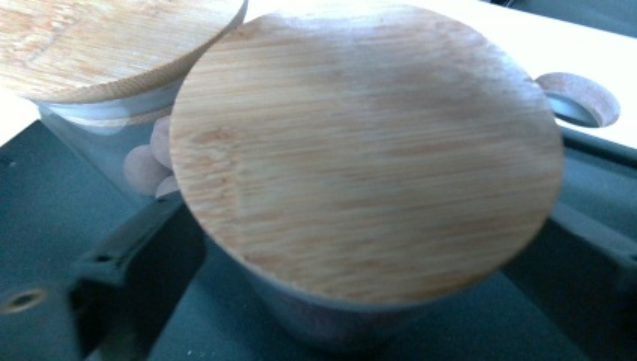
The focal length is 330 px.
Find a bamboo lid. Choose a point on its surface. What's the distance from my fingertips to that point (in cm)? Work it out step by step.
Where the fingertips would meet: at (343, 205), depth ≈ 11.2 cm
Bamboo lid: at (361, 151), depth ≈ 4.8 cm
Forward = object depth - fingertip depth = 4.8 - 11.2 = -6.4 cm
Right of the fingertips ≈ -0.3 cm
Down from the fingertips ≈ -1.3 cm
Distance = √(forward² + right² + down²) = √((-6.4)² + (-0.3)² + (-1.3)²) = 6.5 cm
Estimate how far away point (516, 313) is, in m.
0.122
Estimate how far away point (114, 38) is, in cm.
7.1
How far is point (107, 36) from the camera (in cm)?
7.1
